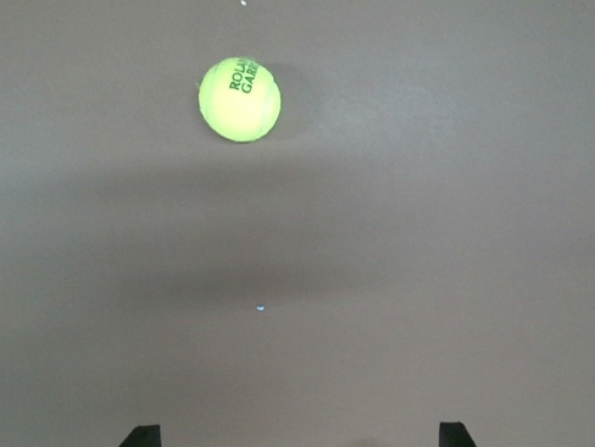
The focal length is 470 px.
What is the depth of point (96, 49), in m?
0.417
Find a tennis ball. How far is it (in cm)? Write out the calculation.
Pixel: (238, 90)
Edge pixels: (239, 58), (239, 141)
Span in pixels = 141 − 58 = 83 px
Real span ≈ 6.6 cm
Depth = focal length × real span ÷ span in pixels = 470 × 6.6 ÷ 83 = 37.4 cm
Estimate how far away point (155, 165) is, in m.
0.443
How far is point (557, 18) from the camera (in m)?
0.427
